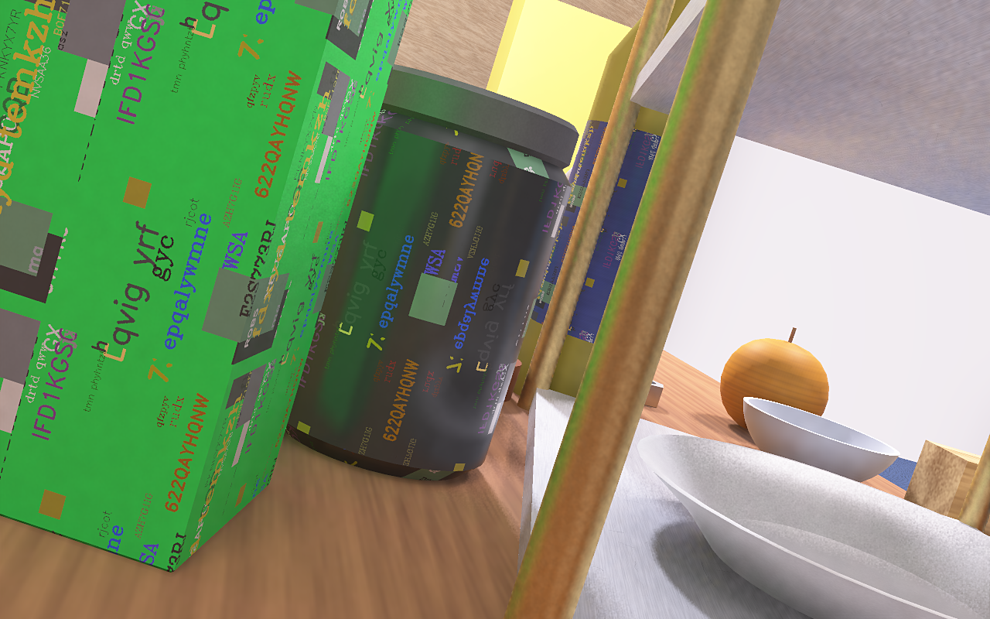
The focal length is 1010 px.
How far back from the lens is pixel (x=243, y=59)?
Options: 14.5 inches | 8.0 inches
8.0 inches
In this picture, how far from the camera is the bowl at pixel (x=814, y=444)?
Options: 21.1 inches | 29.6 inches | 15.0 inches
21.1 inches
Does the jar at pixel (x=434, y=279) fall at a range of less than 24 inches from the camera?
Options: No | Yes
Yes
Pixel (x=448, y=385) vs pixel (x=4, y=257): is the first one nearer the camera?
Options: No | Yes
No
